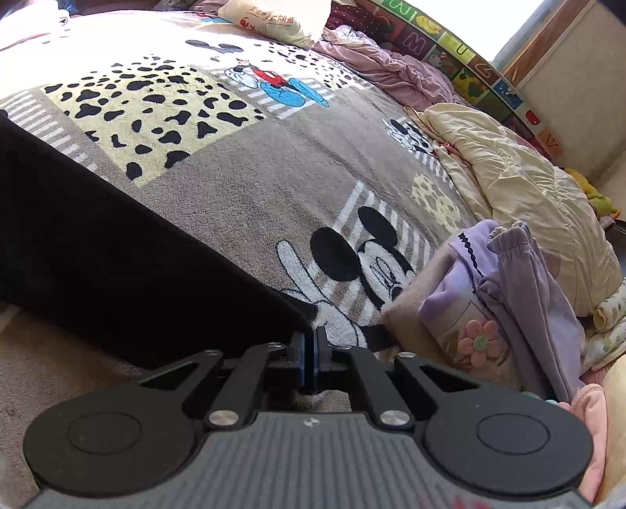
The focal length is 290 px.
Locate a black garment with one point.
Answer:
(117, 250)

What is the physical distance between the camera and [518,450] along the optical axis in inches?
1.48

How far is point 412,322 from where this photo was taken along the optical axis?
0.879ft

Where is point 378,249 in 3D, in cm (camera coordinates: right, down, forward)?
(8.4, -1.9, 35.3)

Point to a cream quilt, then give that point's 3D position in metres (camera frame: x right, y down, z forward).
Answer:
(520, 176), at (0.515, -0.217, 0.553)

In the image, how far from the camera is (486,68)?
962 millimetres

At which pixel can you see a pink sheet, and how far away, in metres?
(395, 70), 0.892 metres

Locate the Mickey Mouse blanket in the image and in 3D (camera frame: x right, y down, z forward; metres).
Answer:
(243, 172), at (-0.077, -0.106, 0.317)

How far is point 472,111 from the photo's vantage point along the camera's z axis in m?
0.742

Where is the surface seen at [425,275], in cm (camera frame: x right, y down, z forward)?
(13.0, 1.2, 31.1)

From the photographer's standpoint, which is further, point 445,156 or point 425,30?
point 425,30

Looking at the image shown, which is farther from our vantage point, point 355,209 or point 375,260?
point 355,209

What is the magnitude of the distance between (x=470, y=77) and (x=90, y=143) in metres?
1.524

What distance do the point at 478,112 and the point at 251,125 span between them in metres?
0.782

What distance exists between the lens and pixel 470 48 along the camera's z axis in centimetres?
93.4

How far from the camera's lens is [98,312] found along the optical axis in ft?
0.485

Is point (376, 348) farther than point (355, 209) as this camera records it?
No

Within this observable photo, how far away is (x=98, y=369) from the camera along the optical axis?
0.497ft

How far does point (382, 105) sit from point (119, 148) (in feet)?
2.521

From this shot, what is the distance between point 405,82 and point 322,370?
1145 mm

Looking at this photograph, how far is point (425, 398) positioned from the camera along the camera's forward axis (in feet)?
0.212
